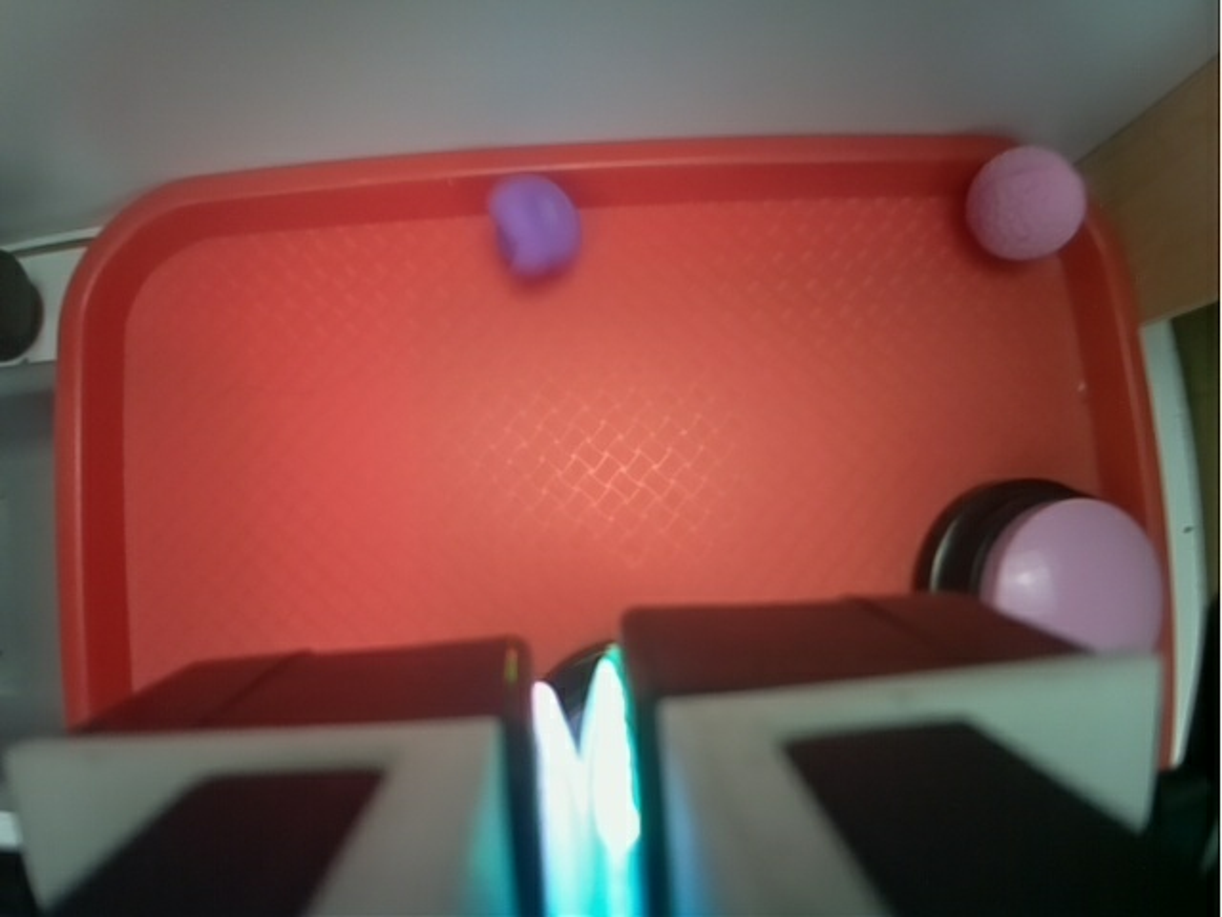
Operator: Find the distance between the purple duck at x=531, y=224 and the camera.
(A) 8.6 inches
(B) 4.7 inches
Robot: (A) 8.6 inches
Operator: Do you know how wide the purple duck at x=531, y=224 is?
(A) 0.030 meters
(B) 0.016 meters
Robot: (A) 0.030 meters
